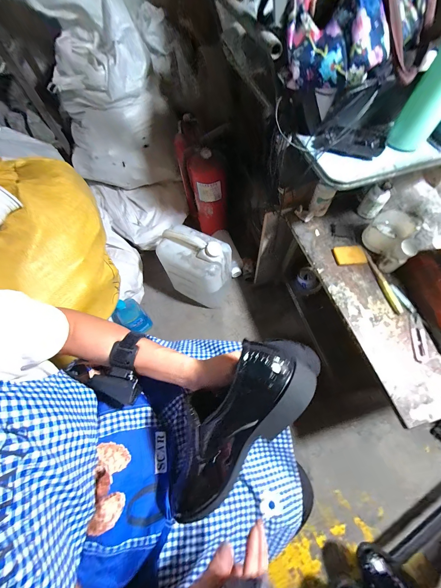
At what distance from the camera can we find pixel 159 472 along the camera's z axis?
0.348 metres

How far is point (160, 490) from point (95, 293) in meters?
0.443

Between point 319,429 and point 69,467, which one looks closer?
point 69,467

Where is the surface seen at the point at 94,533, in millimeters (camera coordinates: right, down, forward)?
(-157, 297, 281)

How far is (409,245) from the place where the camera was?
0.489 meters

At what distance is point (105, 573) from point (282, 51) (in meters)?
0.774

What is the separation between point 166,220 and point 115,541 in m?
0.957

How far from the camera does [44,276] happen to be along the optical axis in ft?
1.609

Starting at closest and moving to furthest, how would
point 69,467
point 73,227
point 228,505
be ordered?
point 69,467
point 228,505
point 73,227

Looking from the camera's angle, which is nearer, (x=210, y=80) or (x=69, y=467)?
(x=69, y=467)

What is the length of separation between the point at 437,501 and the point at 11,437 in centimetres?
102.5

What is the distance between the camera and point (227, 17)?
54.9 centimetres

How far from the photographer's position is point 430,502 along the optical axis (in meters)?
0.651

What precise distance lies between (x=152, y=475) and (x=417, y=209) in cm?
80.4

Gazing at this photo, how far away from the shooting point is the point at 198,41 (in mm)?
762

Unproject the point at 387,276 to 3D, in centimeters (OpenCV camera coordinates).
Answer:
(39.8, -4.1, 53.7)

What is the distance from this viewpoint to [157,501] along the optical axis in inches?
12.93

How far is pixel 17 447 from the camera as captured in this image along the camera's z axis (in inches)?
7.11

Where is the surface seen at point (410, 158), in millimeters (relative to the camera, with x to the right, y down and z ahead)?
(369, -264, 439)

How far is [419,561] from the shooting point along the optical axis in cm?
62.2

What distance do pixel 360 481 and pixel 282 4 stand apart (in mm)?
1109

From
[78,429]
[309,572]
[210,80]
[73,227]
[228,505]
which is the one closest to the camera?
[78,429]

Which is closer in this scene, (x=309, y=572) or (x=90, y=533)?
(x=90, y=533)
